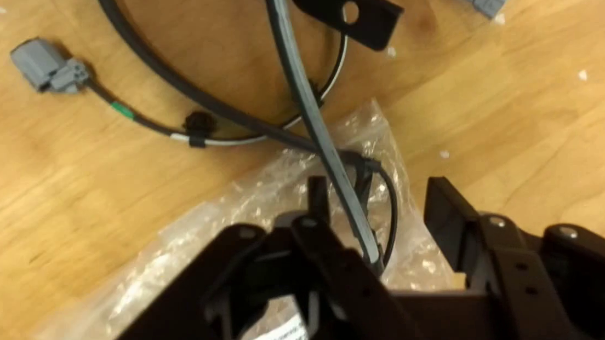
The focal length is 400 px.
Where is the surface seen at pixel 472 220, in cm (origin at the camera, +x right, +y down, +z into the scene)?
(5.6, 1.6, 13.0)

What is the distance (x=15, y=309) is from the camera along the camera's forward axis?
0.278 m

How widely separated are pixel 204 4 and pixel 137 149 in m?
0.102

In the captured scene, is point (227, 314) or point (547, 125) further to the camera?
point (547, 125)

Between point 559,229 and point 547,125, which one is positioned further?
point 547,125

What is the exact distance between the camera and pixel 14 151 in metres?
0.259

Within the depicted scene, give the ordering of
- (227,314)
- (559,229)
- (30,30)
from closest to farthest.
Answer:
(227,314)
(559,229)
(30,30)

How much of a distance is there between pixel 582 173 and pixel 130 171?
0.312 m

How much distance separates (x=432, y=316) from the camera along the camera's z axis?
8.8 cm

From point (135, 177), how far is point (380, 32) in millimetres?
180

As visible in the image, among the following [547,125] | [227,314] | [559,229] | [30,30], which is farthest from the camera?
[547,125]

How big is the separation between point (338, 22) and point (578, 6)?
0.165m

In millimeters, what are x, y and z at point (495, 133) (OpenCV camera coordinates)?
(133, -25, 274)

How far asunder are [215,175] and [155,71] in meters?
0.074

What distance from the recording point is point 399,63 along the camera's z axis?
0.861 feet

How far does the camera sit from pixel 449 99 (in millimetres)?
268

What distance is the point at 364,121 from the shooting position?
268 mm

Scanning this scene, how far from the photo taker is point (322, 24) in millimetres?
255

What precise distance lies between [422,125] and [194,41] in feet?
0.520

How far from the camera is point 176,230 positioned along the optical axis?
27.4cm

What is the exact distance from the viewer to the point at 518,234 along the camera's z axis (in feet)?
0.390

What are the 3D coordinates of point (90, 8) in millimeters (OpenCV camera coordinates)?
(-129, -99, 247)
